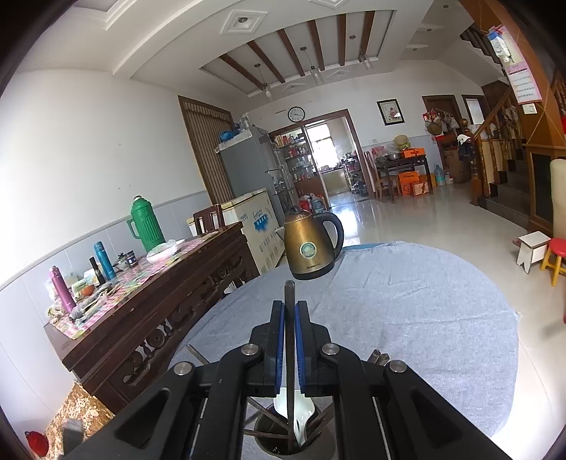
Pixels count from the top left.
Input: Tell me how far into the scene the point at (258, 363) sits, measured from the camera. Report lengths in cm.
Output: Roughly 7.5 cm from the viewpoint.
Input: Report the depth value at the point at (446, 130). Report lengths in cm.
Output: That's 330.7 cm.
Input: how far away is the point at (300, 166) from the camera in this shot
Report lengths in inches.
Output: 178.6 in, roughly.
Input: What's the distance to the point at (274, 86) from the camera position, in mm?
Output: Roughly 3238 mm.
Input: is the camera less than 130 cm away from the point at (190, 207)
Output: no
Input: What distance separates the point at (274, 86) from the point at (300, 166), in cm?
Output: 186.6 cm
